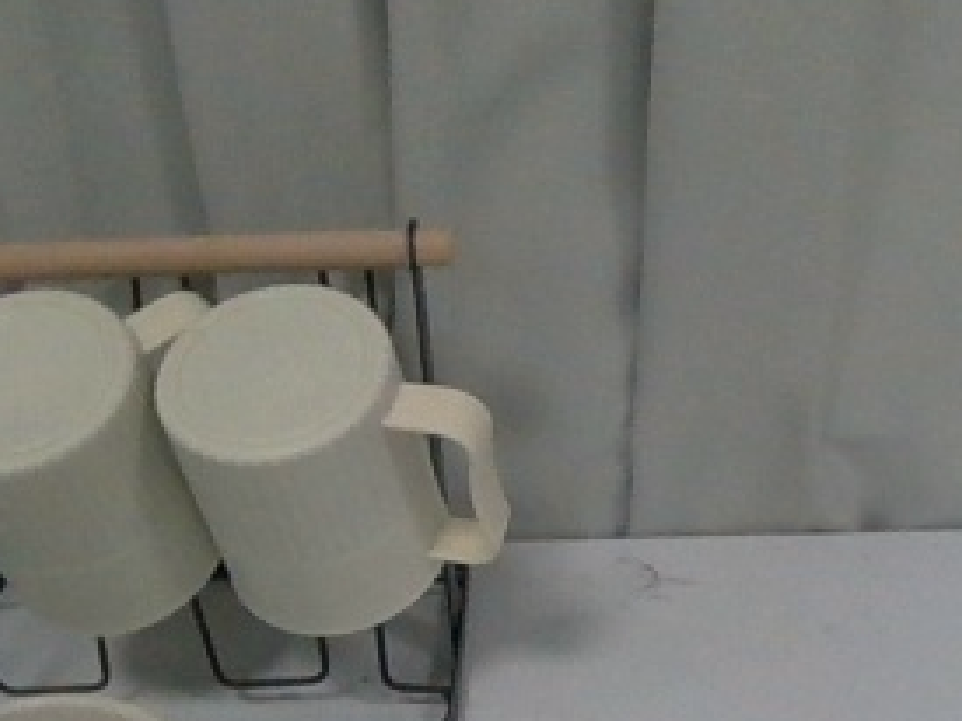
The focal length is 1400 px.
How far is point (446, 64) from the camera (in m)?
0.49
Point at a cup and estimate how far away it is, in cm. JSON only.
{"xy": [299, 425], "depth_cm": 41.6}
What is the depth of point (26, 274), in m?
0.48
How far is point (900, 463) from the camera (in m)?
0.62
